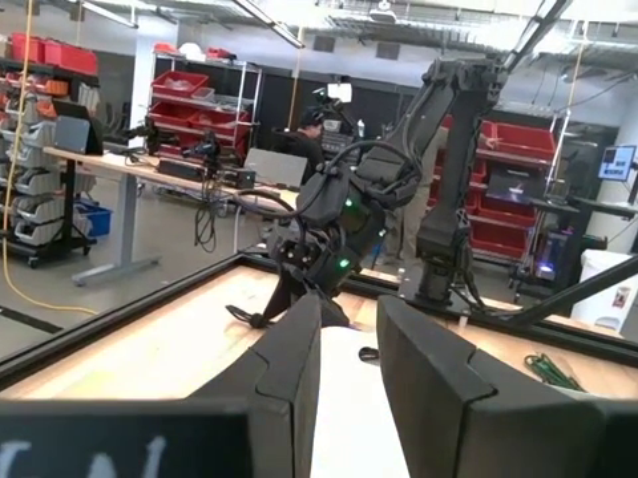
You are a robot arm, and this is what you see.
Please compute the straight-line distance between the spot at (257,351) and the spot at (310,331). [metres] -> 0.013
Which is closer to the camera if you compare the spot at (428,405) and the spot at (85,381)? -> spot at (428,405)
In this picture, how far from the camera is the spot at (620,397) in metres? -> 0.571
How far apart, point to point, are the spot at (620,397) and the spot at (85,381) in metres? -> 0.650
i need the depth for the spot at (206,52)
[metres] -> 5.158
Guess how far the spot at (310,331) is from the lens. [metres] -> 0.083
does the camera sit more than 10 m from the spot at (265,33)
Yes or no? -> No
